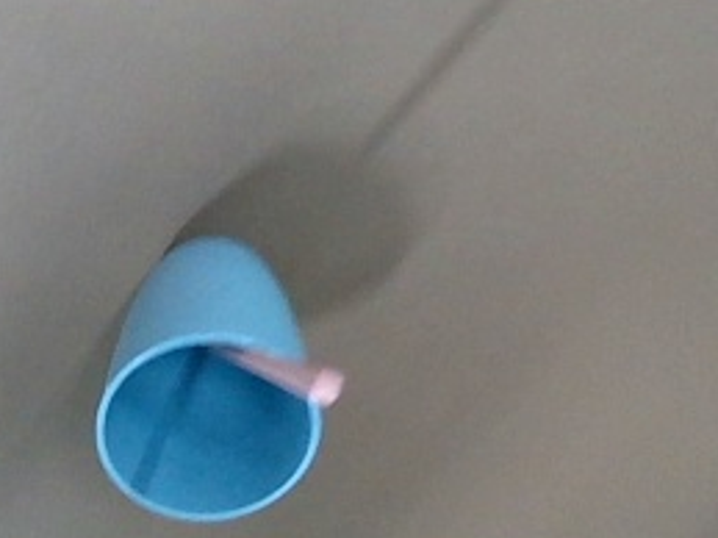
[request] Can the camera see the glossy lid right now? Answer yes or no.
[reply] no
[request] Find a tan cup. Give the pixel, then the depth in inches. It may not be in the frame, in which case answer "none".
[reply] none
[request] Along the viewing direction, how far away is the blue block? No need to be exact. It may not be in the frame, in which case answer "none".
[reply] none
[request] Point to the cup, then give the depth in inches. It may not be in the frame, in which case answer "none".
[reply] [212, 422], 17 inches
